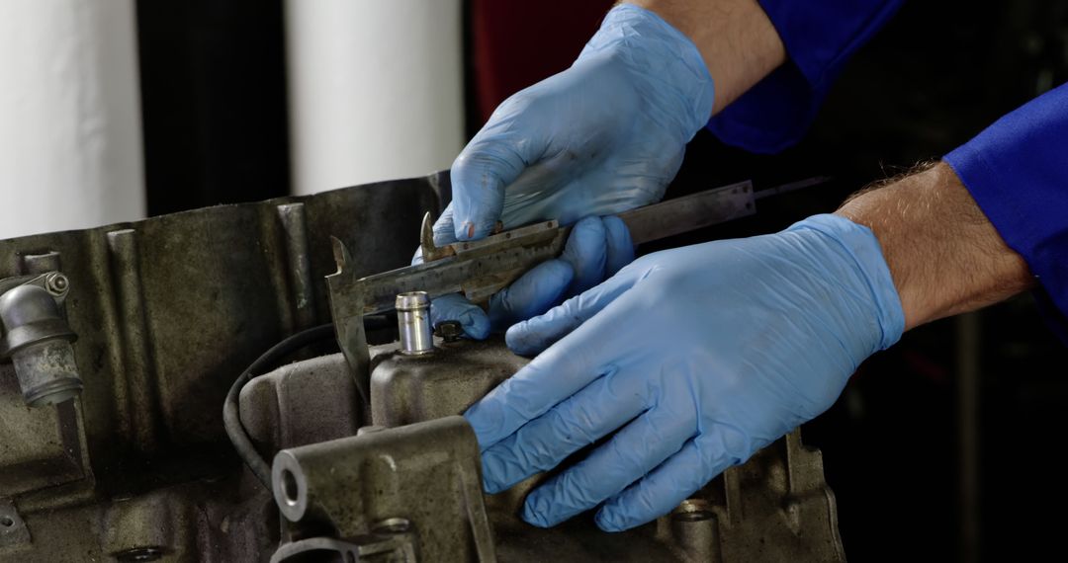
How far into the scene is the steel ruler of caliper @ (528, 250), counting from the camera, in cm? 75.0
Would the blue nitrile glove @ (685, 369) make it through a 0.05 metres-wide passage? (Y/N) N
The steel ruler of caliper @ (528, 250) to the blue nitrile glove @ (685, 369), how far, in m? 0.111
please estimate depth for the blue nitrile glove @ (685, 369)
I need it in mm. 679
